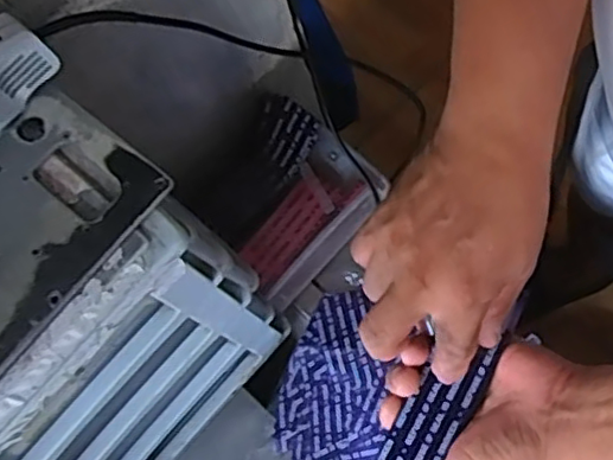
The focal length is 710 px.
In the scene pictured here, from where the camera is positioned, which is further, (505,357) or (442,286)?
(505,357)

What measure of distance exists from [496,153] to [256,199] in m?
0.33

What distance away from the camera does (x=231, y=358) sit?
22.18 inches

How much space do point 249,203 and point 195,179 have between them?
49mm

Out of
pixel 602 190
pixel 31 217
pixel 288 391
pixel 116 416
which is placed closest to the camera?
pixel 31 217

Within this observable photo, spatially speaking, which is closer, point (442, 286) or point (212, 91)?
point (442, 286)

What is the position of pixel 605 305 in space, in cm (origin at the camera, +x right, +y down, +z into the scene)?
(53.6, 13.5, 120.7)

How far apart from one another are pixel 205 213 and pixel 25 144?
0.23 metres

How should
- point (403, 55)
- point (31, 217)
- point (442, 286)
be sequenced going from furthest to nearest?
point (403, 55) → point (31, 217) → point (442, 286)

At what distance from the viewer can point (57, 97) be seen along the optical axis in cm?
41.9

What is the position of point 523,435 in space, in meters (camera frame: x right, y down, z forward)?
(0.117, 0.112, 0.368)

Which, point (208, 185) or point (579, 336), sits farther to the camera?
point (579, 336)

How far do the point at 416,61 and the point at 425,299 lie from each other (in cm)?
105.0

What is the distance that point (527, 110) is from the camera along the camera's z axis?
0.34 metres

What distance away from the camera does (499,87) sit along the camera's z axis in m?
0.33

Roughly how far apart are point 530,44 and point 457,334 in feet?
0.49

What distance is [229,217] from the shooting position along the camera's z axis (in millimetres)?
634

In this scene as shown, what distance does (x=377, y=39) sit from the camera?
1355mm

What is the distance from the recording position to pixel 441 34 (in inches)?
52.54

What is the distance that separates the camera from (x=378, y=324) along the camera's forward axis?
0.37m

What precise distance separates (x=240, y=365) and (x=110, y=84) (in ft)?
0.77

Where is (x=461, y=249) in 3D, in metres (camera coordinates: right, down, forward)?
(0.078, 0.010, 0.350)

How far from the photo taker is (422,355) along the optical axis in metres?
0.42
